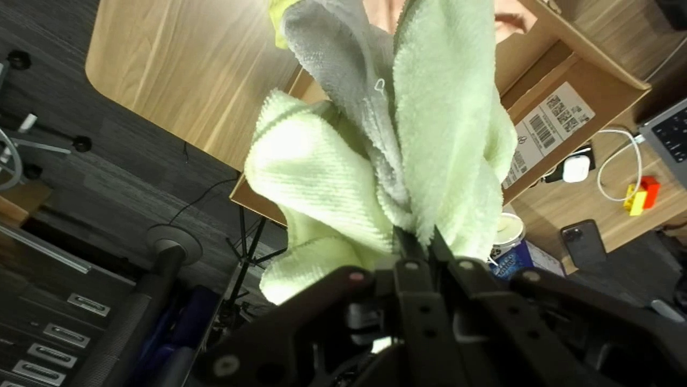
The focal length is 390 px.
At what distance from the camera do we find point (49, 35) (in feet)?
4.908

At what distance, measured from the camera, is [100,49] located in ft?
2.535

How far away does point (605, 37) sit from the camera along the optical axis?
2.202 ft

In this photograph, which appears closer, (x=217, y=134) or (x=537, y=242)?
(x=217, y=134)

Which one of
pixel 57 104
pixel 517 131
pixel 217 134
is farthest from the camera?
pixel 57 104

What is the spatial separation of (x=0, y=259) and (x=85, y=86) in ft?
3.411

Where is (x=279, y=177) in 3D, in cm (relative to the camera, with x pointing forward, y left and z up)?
(16.2, 2.7, 0.8)

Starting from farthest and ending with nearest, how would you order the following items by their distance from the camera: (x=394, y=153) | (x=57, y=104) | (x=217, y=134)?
(x=57, y=104), (x=217, y=134), (x=394, y=153)

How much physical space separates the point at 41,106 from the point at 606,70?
2.051 metres

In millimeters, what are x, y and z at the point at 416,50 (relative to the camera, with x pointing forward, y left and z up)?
(155, -28, 57)

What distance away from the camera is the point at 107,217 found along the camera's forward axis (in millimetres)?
2133

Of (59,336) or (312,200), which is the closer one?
(312,200)

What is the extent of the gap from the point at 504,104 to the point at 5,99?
201.6 cm

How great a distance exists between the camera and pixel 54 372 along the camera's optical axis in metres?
1.736

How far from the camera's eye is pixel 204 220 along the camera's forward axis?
211.0cm

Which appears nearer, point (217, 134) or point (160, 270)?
point (217, 134)

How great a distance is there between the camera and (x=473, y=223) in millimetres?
166

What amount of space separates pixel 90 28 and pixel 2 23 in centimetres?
33.3

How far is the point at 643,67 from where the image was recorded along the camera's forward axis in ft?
2.282

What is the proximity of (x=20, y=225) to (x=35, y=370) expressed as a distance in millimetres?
700

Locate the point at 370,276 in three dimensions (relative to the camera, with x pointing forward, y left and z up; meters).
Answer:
(0.122, -0.008, -0.025)

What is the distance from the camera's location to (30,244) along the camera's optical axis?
1.900m

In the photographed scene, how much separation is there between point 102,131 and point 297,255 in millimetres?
1965
